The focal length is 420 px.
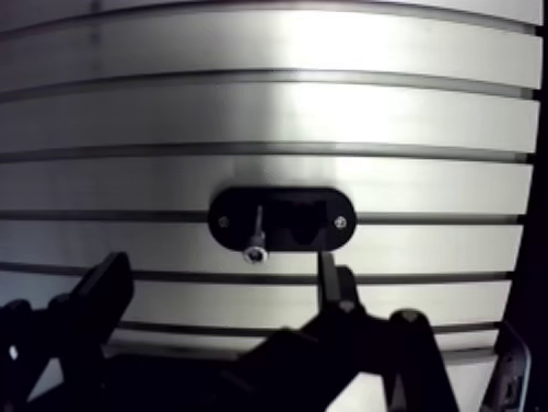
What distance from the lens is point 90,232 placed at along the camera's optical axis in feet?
1.027

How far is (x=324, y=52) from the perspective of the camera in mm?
263

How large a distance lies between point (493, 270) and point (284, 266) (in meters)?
0.171

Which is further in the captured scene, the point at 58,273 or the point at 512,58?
the point at 58,273

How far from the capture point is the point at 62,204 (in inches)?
12.04

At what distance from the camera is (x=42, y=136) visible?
289mm

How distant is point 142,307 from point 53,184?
0.125 m

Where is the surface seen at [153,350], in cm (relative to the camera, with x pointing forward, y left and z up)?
(34.5, 10.7, -12.6)

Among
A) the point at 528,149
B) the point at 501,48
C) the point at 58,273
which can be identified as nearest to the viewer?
the point at 501,48

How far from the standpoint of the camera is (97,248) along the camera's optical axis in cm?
31.6

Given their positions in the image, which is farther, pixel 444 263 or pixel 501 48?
pixel 444 263

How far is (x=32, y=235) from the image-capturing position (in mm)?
317

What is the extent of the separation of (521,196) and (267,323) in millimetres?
227

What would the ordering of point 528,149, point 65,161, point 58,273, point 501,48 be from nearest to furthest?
point 501,48
point 528,149
point 65,161
point 58,273

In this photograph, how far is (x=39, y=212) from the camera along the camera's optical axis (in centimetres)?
31.5

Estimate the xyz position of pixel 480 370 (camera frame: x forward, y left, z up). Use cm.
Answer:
(31.9, -18.2, -14.6)

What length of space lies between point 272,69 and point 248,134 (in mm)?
47

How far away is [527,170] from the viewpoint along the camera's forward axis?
0.279 metres

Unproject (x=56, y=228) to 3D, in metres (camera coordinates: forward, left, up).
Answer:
(0.313, 0.180, -0.017)

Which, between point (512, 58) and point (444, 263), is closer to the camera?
point (512, 58)

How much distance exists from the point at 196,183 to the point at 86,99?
105mm

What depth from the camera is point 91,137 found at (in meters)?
0.288

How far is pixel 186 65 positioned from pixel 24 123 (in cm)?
14.3
